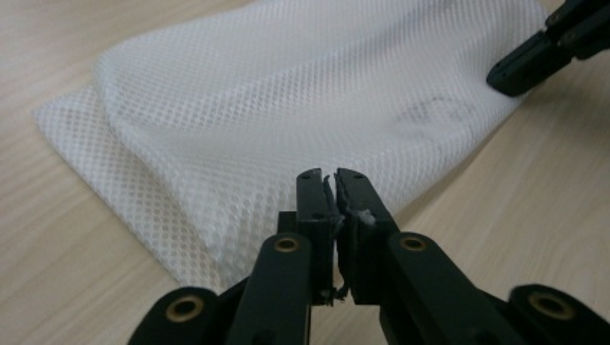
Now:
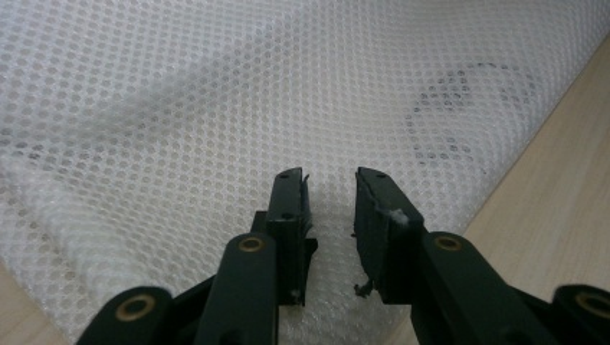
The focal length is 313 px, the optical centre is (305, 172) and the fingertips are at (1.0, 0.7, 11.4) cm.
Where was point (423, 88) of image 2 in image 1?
[399, 112]
